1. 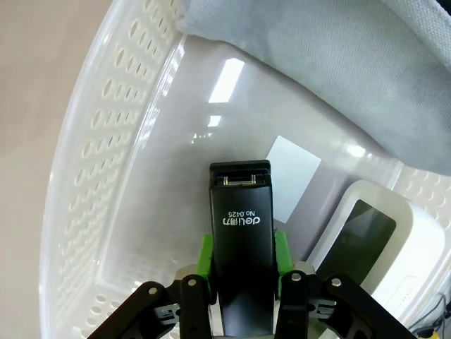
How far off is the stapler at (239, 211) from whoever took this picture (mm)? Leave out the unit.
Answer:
105
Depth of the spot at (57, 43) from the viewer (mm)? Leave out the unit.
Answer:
127
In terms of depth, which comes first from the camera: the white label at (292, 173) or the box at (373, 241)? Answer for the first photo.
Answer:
box
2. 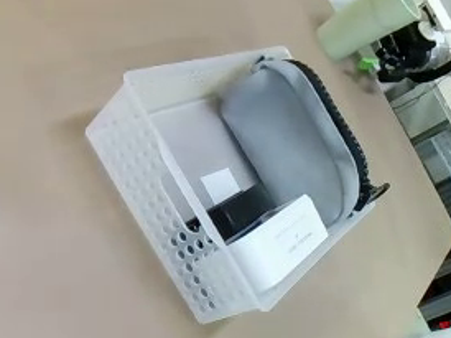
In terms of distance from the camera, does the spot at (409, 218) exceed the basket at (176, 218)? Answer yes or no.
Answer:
Yes
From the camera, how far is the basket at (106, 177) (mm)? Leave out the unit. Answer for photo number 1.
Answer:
134
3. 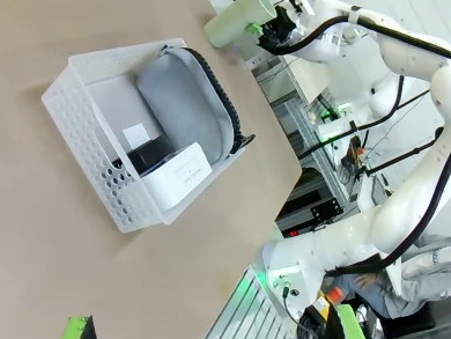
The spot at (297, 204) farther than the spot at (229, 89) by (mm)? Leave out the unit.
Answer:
1310
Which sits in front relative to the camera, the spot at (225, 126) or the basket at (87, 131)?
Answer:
basket at (87, 131)
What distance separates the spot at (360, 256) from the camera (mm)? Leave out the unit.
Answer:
938
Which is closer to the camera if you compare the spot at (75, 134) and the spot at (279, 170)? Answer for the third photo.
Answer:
spot at (75, 134)
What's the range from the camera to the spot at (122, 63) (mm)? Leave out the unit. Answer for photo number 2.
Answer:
576
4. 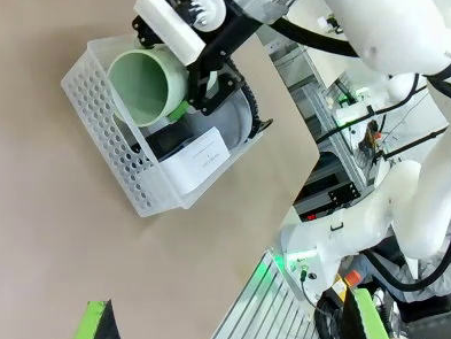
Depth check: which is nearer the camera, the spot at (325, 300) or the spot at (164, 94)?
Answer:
spot at (164, 94)
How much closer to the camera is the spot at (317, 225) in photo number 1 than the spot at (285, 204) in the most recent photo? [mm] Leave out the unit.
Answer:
651
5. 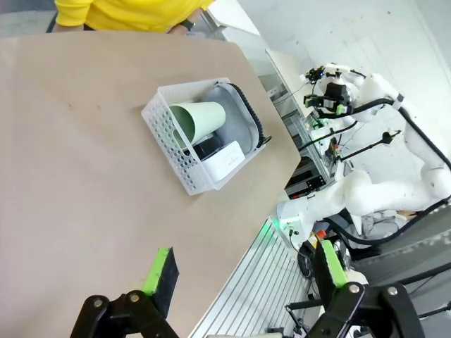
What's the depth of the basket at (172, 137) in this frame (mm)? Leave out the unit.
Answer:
454
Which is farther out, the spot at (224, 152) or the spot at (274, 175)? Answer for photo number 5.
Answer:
spot at (274, 175)
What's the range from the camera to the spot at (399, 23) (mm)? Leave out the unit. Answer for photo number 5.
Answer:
1785
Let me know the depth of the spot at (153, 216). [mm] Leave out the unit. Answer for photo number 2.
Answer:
481
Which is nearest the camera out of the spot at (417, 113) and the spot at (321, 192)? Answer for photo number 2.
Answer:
spot at (321, 192)
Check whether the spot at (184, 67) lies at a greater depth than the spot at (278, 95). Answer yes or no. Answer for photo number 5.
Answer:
No
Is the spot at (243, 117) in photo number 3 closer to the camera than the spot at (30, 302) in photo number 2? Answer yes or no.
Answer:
No
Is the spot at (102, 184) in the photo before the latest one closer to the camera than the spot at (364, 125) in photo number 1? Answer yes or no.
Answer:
No
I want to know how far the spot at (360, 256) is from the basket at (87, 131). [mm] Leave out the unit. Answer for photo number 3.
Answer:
723
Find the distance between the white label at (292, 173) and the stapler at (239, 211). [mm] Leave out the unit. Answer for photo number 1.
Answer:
72
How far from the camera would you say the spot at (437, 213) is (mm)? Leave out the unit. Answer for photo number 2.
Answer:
1016
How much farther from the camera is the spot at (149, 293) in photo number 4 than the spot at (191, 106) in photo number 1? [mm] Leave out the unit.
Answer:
310
